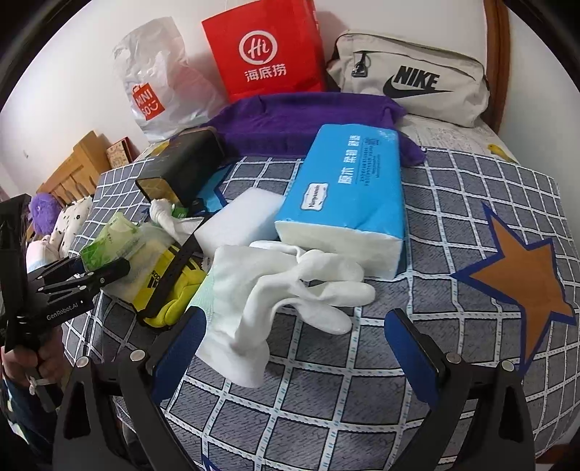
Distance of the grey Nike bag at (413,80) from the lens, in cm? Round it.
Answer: 29 cm
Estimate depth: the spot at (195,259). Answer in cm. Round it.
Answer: 19 cm
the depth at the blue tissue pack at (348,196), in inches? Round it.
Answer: 6 in
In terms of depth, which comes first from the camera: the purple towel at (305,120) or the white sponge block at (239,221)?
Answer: The white sponge block
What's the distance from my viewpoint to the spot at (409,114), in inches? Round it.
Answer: 13 in
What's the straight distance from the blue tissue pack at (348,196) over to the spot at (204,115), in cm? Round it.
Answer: 48 cm
